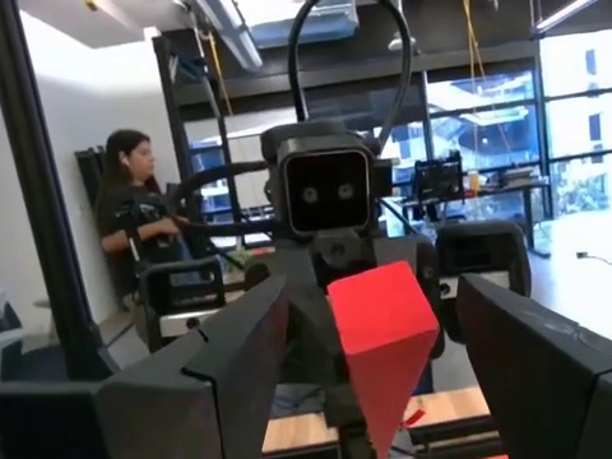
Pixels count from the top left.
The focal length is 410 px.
[INFO] the point at (246,120) depth value: 3.95 m
[INFO] the point at (531,84)–the point at (52,116) distance: 4.05 m
[INFO] nearer of the point at (334,111) and the point at (1,174): the point at (1,174)
[INFO] camera range to the point at (564,392): 0.06 m
